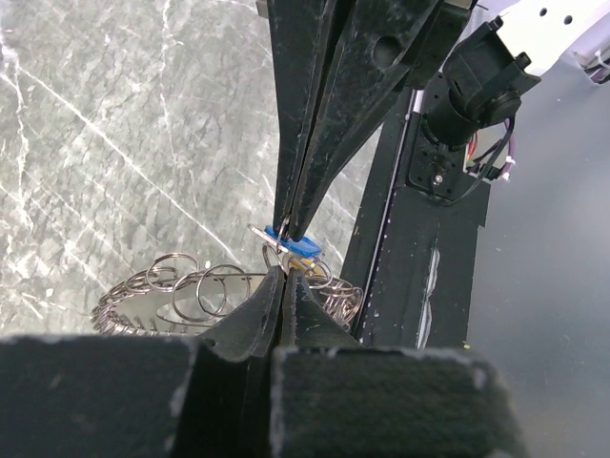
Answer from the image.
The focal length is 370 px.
Prompt: distance the spot at pixel (177,158) and the spot at pixel (515,401)
Use centimetres.
Response: 44.4

Prompt: Does the spot at pixel (177,158) lie beyond 30 centimeters of the camera?
Response: Yes.

Prompt: Please report the distance between the lens and the spot at pixel (218,24). Use centimetres.
Response: 49.1

Prompt: the camera and the spot at pixel (504,42) more than 30 centimeters apart?
Response: Yes.

Prompt: What's the range from the camera to the spot at pixel (455,241) (centimetres)?
Response: 44.5

Prompt: What's the distance to the spot at pixel (313,84) from the camera position (centimetres)?
Response: 11.0

Prompt: Give me the depth of the spot at pixel (515,401). Use centimetres.
Response: 38.8

